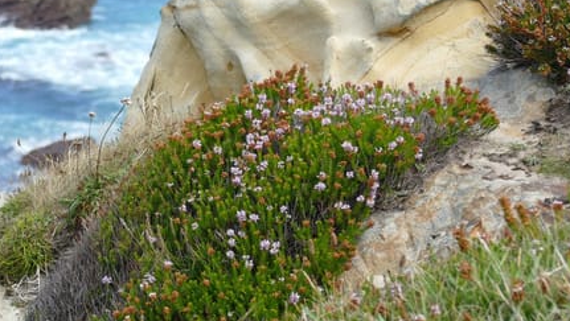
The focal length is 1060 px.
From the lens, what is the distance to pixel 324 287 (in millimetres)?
6198

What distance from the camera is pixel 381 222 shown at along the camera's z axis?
693 centimetres

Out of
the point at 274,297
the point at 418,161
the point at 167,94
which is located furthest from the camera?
the point at 167,94

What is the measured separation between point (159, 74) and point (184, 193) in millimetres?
4402

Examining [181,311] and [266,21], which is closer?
[181,311]

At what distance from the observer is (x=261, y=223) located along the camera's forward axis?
6697 mm

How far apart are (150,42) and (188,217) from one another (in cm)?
2088

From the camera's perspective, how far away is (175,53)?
37.1 feet

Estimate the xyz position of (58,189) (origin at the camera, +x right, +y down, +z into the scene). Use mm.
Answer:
(-1957, 252, 9237)

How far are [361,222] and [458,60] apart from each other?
3.03 meters

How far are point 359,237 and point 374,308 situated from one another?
1.59 meters

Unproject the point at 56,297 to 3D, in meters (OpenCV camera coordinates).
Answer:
(-1.55, 0.93, 7.22)

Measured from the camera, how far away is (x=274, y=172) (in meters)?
6.96

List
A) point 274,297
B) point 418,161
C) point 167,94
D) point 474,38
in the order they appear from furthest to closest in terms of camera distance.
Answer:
point 167,94 → point 474,38 → point 418,161 → point 274,297

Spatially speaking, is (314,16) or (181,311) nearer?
(181,311)

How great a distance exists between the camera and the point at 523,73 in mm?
8614

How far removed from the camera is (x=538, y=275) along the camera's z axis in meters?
5.00

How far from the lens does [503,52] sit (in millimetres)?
8801

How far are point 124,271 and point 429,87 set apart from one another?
131 inches

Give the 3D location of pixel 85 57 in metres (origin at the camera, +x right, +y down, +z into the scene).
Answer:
(-4.89, -2.53, 26.11)

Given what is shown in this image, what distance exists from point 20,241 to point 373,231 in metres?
3.30

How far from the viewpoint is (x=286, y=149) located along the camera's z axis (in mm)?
7219
